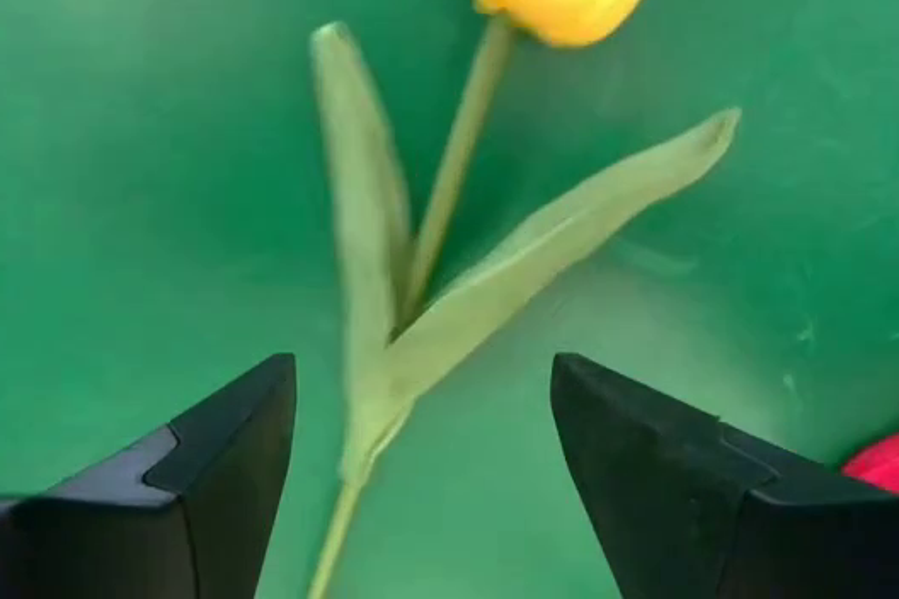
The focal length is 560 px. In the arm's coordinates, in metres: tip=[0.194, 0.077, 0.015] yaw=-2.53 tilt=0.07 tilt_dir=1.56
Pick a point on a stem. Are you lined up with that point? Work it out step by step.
Stem: pixel (438, 210)
Spot straight below the gripper: (437, 361)
Offset right in the picture ≈ -0.001 m
Offset up in the picture ≈ 0.029 m
Picture right, in the arm's axes = (cos(yaw), sin(yaw)) = (cos(-2.53), sin(-2.53)) = (-0.819, -0.574)
Picture up, in the arm's axes = (-sin(yaw), cos(yaw)) = (0.574, -0.819)
Move = offset right × picture right + offset up × picture up = -0.001 × (-0.819, -0.574) + 0.029 × (0.574, -0.819) = (0.017, -0.023) m
Target = tip + move = (0.194, 0.077) + (0.017, -0.023) = (0.211, 0.054) m
Distance to move = √(0.017² + (-0.023)²) = 0.029 m
Lined up (within 0.02 m)? 0.029 ≥ 0.02, so no
